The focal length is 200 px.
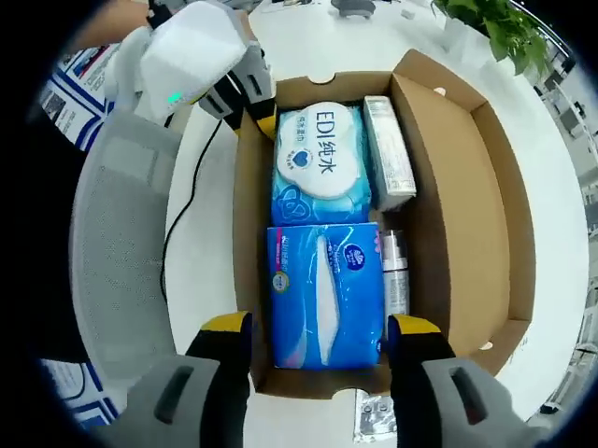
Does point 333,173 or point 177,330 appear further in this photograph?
point 177,330

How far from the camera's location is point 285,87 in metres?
0.161

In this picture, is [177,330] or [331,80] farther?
[177,330]

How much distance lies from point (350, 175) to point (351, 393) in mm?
249

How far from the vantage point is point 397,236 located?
0.179 metres

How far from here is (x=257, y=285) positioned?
0.158 metres

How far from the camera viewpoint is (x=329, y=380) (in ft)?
0.410

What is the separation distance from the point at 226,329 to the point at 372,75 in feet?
0.780

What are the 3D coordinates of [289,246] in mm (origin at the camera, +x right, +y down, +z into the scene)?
(-20, 15, 156)

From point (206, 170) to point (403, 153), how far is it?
0.251 metres

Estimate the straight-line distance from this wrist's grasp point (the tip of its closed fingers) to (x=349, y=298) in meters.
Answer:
0.024

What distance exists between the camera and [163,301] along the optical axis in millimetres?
235

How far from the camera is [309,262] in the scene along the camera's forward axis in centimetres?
15.2

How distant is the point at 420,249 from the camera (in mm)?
152

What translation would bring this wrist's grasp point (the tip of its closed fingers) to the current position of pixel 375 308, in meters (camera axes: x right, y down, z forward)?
(0.039, 0.011, 0.021)

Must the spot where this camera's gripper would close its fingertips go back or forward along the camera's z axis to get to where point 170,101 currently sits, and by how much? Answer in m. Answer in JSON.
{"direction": "back", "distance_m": 0.055}

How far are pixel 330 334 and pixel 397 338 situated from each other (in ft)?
0.245

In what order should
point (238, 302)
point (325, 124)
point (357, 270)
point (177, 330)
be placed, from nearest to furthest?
point (238, 302), point (357, 270), point (325, 124), point (177, 330)

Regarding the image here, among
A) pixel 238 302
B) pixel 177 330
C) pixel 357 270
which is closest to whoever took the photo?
pixel 238 302

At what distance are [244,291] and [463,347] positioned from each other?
184 millimetres

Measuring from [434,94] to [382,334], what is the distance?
258mm

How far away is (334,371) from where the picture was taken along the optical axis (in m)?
0.136

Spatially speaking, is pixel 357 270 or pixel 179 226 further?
pixel 179 226

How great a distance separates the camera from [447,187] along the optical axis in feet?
0.407

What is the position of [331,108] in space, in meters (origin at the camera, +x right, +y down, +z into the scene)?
(0.017, -0.121, 0.173)

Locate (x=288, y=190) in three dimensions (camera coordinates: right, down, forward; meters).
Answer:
(-0.023, -0.033, 0.171)

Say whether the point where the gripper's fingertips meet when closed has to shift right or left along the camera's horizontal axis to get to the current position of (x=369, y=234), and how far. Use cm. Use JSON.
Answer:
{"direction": "right", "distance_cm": 3.3}
